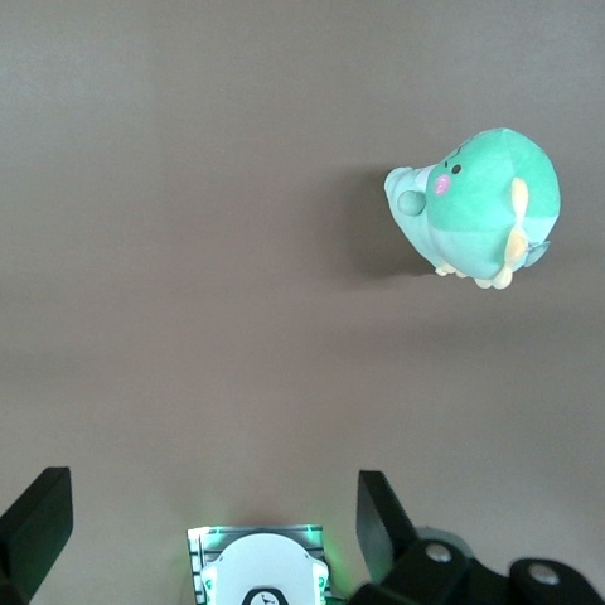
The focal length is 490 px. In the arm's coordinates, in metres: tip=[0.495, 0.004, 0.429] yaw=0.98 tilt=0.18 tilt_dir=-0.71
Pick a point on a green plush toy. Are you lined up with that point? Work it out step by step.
Green plush toy: at (479, 213)
Where the gripper would land: (246, 249)
Offset right in the image ≈ 0.191 m
Offset up in the image ≈ 0.060 m
Image right, in the arm's axes = (cos(yaw), sin(yaw)) = (cos(0.98), sin(0.98)) = (0.557, 0.830)
Image up, in the arm's axes = (-sin(yaw), cos(yaw)) = (-0.830, 0.557)
Move = offset right × image right + offset up × image up = 0.191 × (0.557, 0.830) + 0.060 × (-0.830, 0.557) = (0.057, 0.192) m
Goal = tip + move = (0.495, 0.004) + (0.057, 0.192) = (0.552, 0.196) m
Length of the move = √(0.057² + 0.192²) = 0.200 m
Lined up (within 0.02 m)? 0.200 ≥ 0.02, so no
